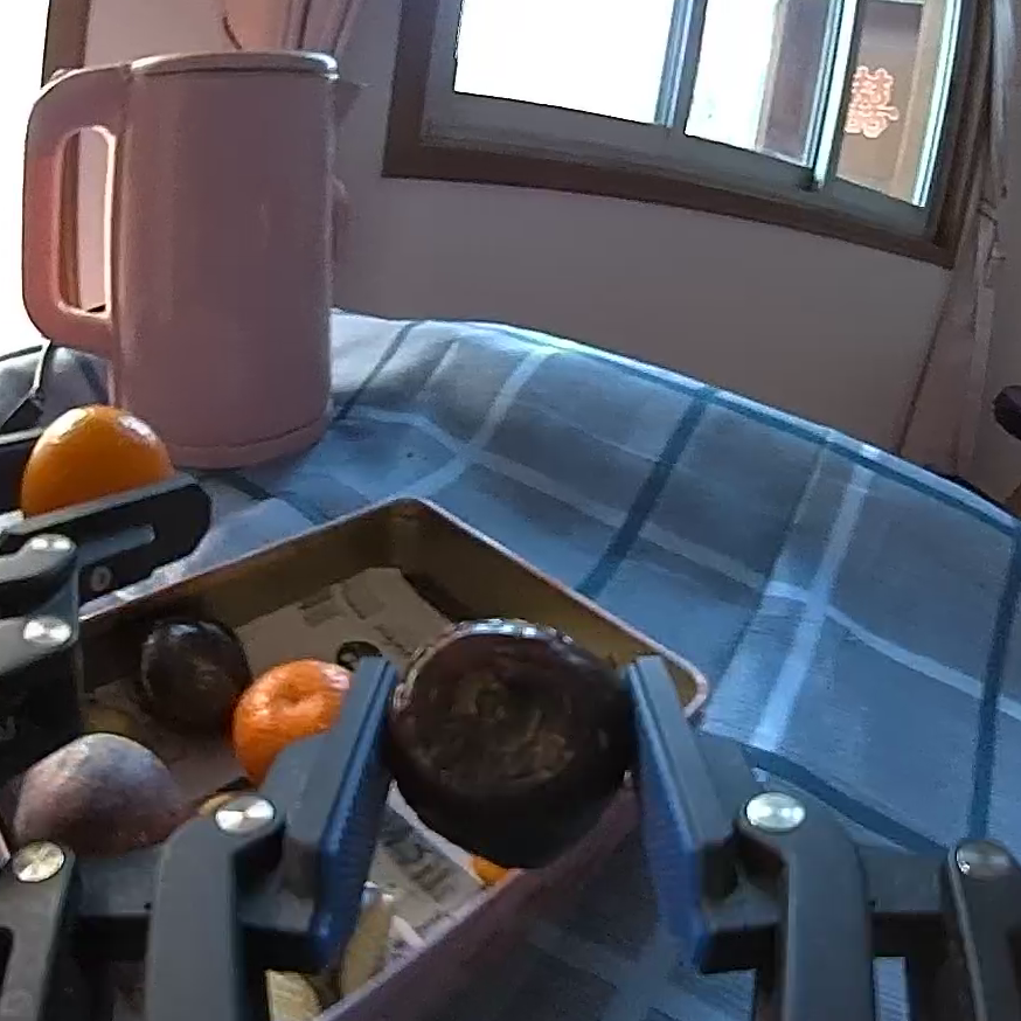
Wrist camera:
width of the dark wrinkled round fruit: 1.4 inches
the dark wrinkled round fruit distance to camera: 4.0 inches
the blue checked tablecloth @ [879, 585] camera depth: 12.9 inches
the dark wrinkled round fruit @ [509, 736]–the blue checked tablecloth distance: 11.6 inches
